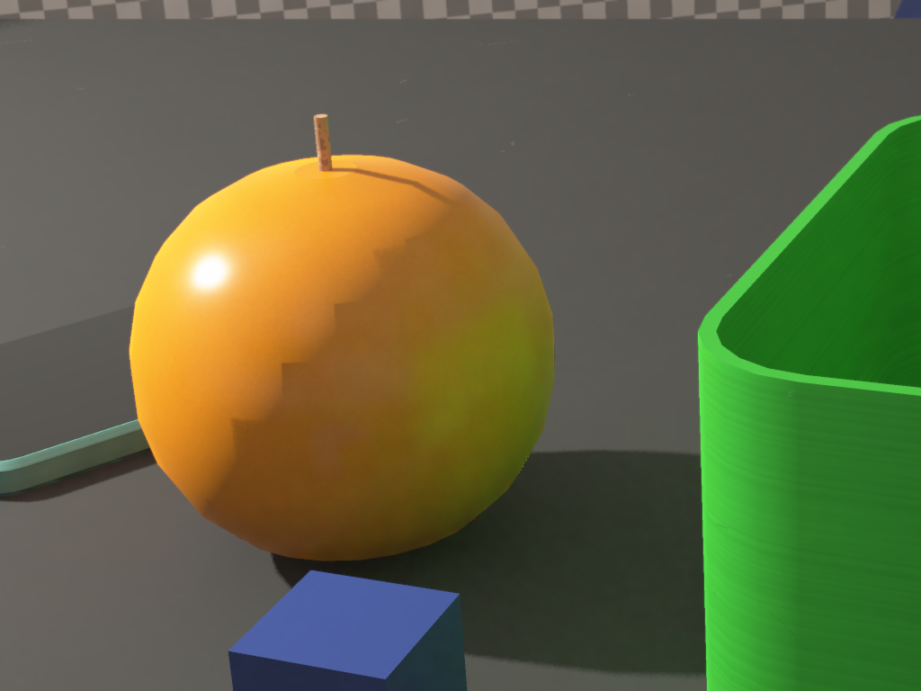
**Question:** Quick one: the point at (860,37) or the point at (424,348), which is farther out from the camera?
**Answer:** The point at (860,37).

**Question:** What depth does the camera see the point at (291,466) at, in centimeters? No need to be exact. Don't use digits.
**Answer:** Thirty-four centimetres.

**Question:** How far from the point at (291,466) is the point at (514,404), in centimeters? No need to be exact. Don't use digits.
**Answer:** Four centimetres.

**Question:** Compute the norm of the vector from the point at (916,382) to the point at (918,133). Use centimeters. No need to be exact. Don't use digits.
**Answer:** Five centimetres.

**Question:** Quick sanity check: the point at (916,382) more than 90 centimetres out from the camera?
**Answer:** No.

**Question:** Where along the depth axis is the point at (873,354), counting from the camera, in centimeters? No need to be exact. Don't use digits.
**Answer:** Thirty-nine centimetres.

**Question:** What's the camera's distance to the point at (514,404), in centimeters? No need to be exact. Don't use digits.
**Answer:** Thirty-six centimetres.

**Question:** how far is it the point at (424,348) to the point at (873,354)
Use centimeters. No need to be exact. Don't use digits.
**Answer:** Ten centimetres.

